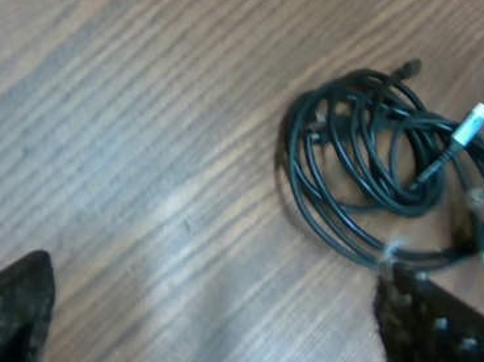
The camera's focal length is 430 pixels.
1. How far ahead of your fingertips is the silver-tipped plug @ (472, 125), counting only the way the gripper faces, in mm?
approx. 164 millimetres
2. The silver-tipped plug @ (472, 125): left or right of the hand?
right
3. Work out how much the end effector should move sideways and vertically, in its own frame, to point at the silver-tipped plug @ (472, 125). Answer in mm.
155 millimetres to the right, 41 millimetres down
